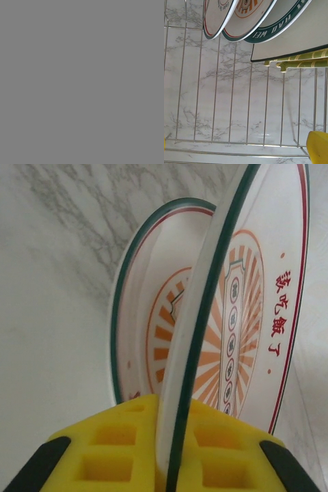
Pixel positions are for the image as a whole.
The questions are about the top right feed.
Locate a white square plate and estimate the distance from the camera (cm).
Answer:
[316,25], 16.6 cm

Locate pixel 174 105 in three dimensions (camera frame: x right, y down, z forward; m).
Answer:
(-0.134, 0.044, 0.260)

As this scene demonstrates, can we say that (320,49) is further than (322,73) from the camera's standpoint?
No

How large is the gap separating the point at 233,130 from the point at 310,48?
191 mm

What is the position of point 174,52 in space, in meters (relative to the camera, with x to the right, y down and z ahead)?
(-0.137, -0.056, 0.265)

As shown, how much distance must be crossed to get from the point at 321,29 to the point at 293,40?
36mm

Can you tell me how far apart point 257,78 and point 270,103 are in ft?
0.18

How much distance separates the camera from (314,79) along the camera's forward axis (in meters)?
0.30

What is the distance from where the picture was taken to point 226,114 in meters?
0.27

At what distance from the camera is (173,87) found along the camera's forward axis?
262 mm

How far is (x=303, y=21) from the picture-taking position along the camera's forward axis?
18.0cm

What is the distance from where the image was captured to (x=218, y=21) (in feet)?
0.63

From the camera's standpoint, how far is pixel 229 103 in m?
0.27

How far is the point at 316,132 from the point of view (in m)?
0.09

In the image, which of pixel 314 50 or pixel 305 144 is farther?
pixel 305 144

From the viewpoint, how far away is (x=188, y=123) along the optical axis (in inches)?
10.28

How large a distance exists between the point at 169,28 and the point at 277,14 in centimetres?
20.3

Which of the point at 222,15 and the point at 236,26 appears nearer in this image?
the point at 222,15
